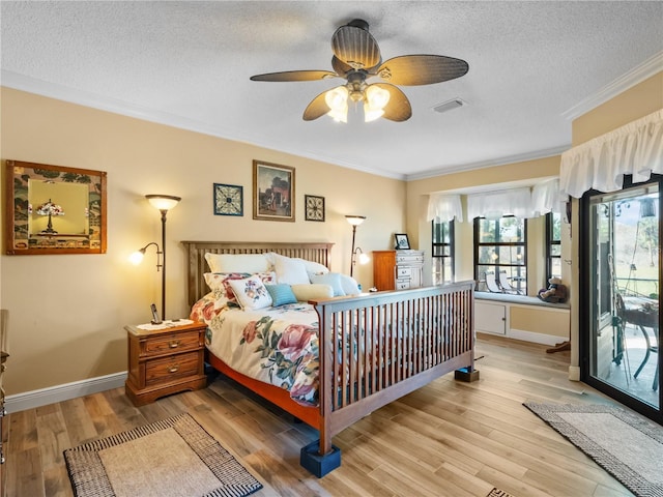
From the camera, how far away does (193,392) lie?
9.89 ft

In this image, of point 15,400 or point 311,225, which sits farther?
point 311,225

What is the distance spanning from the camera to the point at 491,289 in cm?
574

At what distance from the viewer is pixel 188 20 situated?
1969 millimetres

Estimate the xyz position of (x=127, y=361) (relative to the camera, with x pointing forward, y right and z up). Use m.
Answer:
(3.14, -1.84, -1.03)

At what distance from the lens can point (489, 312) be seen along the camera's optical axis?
510cm

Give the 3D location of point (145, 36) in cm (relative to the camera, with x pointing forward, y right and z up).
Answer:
(212, -113, 129)

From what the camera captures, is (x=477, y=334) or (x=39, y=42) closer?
(x=39, y=42)

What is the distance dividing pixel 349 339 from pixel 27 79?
3084 mm

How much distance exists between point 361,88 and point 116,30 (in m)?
1.49

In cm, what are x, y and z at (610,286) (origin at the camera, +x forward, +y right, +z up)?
(309, 249, -34)

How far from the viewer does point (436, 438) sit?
90.2 inches

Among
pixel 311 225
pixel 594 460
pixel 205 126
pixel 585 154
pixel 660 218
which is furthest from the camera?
pixel 311 225

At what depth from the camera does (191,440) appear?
7.45ft

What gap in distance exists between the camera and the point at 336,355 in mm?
2088

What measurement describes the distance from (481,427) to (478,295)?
333 cm

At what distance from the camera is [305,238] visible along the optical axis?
461cm

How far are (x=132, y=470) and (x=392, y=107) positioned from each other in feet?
8.81

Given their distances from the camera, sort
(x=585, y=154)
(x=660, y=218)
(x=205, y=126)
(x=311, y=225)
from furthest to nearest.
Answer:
(x=311, y=225) > (x=205, y=126) > (x=585, y=154) > (x=660, y=218)

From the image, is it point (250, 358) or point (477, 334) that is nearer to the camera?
point (250, 358)

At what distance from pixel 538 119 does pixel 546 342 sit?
9.31ft

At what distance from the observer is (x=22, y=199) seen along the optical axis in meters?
2.66

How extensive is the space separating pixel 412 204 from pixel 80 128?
4745mm
